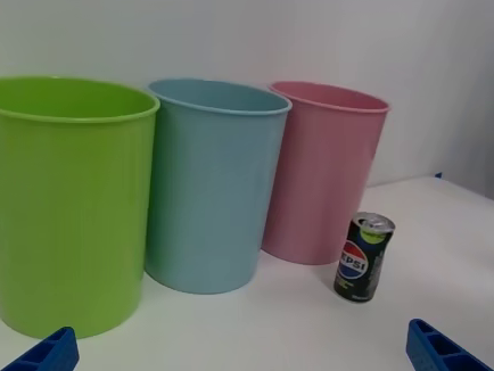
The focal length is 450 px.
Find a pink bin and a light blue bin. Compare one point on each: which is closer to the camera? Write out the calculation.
Pink bin: pixel (322, 170), depth ≈ 57.0 cm
Light blue bin: pixel (212, 180), depth ≈ 46.1 cm
Compare the depths: 46.1 < 57.0
Answer: light blue bin
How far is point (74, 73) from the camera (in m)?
0.50
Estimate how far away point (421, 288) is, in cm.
59.9
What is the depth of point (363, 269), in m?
0.53
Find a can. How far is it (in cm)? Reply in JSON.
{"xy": [363, 256], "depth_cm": 52.8}
